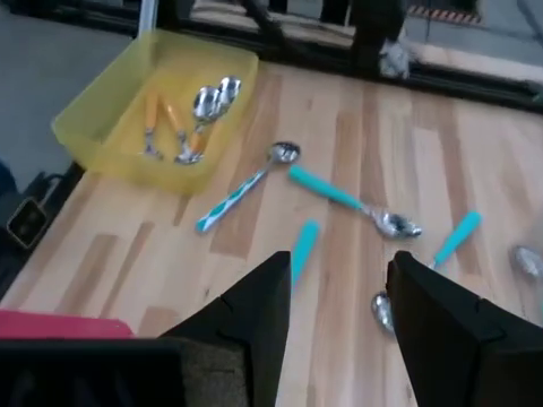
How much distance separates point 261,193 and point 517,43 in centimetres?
301.1

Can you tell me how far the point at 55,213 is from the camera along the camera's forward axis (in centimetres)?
45.6

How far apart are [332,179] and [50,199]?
1.161ft

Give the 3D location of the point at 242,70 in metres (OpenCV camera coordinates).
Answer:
(-0.045, -0.213, 0.597)

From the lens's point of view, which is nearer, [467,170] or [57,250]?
[57,250]

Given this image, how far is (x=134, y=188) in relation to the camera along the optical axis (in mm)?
489

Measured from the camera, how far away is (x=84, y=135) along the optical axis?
0.493 m

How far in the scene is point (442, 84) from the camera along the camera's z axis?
0.662m

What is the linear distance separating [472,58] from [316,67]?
1.141 ft

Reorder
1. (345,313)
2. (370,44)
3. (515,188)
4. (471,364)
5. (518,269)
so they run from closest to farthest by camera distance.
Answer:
(471,364)
(345,313)
(518,269)
(515,188)
(370,44)

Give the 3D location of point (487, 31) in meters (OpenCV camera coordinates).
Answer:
(1.632, -1.309, 2.637)

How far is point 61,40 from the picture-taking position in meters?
2.108

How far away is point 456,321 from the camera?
0.062m

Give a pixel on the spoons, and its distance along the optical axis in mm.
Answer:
(348, 200), 488 mm

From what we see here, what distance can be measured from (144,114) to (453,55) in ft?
2.030

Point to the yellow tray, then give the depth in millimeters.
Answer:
(108, 107), 530 millimeters

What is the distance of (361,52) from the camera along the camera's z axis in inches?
25.30

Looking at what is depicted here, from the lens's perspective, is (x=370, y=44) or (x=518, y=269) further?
(x=370, y=44)

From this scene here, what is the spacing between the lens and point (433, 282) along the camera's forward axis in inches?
3.16
